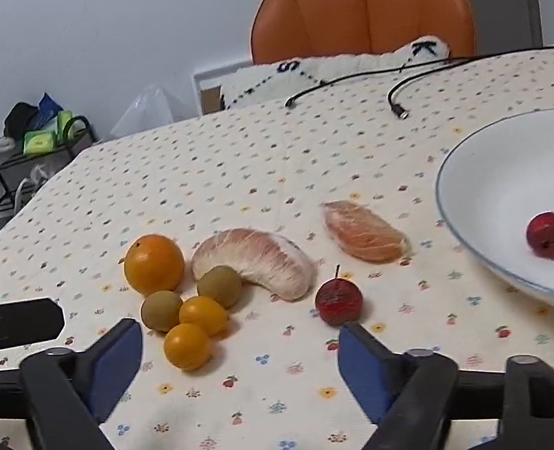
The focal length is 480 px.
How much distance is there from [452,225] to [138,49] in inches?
69.94

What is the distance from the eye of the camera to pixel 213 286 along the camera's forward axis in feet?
0.936

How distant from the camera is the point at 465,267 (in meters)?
0.267

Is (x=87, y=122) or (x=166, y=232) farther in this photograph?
(x=87, y=122)

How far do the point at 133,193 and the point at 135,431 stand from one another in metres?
0.296

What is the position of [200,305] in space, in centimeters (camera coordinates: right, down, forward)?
(-4.3, 4.5, 26.9)

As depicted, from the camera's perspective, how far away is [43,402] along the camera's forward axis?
0.071m

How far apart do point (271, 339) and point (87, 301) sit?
0.154 metres

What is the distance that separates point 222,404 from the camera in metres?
0.230

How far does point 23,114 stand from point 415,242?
6.363ft

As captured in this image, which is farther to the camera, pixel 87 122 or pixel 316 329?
pixel 87 122

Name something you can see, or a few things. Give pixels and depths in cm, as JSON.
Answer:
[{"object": "white plate", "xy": [538, 148], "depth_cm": 30.8}, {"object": "small red fruit", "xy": [339, 301], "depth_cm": 24.9}]

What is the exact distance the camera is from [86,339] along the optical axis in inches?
11.74

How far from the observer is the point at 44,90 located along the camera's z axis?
1.869 m

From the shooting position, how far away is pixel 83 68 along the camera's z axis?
1807 mm

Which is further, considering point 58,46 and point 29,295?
point 58,46

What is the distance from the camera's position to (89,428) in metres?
0.066

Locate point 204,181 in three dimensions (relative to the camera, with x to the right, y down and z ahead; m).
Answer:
(-0.068, -0.041, 0.453)
